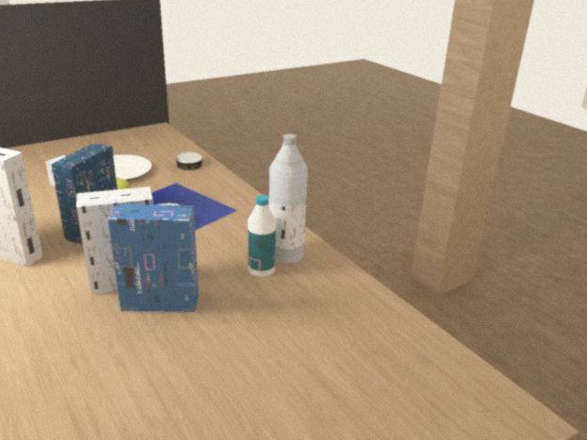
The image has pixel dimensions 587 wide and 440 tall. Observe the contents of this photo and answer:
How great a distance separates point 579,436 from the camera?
2.120 meters

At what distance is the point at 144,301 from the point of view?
1.203 m

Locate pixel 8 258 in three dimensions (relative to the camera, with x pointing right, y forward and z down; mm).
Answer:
(-679, 1361, 92)

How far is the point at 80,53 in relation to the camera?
6.581 feet

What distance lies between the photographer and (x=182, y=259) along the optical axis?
1156mm

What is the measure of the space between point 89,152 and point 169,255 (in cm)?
45.2

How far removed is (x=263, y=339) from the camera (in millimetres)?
1150

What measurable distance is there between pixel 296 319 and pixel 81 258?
1.853 ft

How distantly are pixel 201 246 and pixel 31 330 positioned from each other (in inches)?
17.95

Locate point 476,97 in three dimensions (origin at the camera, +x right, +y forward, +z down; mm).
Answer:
(760, 2406, -509)

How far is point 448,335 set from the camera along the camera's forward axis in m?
1.181

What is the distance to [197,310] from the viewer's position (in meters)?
1.225

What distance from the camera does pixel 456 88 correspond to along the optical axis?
2474 mm

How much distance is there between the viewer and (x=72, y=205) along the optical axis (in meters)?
1.397

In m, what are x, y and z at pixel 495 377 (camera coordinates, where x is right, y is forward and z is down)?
(0.379, 1.077, 0.296)

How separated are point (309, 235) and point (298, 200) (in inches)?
8.49
